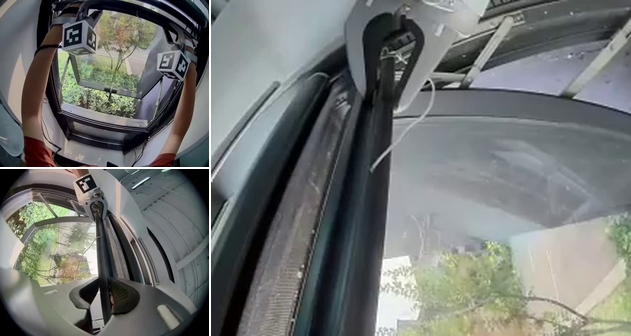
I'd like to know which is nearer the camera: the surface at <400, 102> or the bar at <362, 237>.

the bar at <362, 237>

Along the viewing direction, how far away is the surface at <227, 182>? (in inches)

approx. 23.1 inches

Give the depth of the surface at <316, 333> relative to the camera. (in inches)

approx. 3.0 inches

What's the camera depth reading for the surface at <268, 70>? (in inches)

approx. 16.6 inches

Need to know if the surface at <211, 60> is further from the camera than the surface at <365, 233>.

yes

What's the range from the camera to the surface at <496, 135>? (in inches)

approx. 18.0 inches

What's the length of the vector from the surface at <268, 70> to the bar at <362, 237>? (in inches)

approx. 19.7 inches

